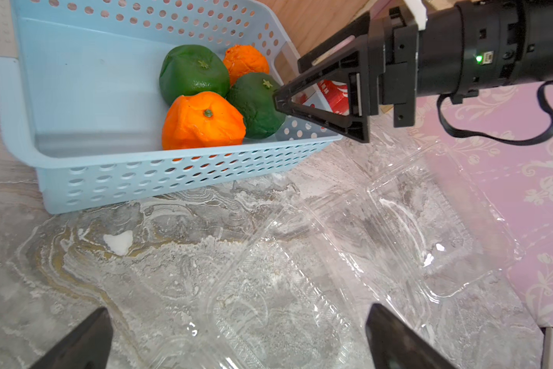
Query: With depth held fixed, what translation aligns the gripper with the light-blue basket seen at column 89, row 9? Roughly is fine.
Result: Left: 153 millimeters, up: 104 millimeters.
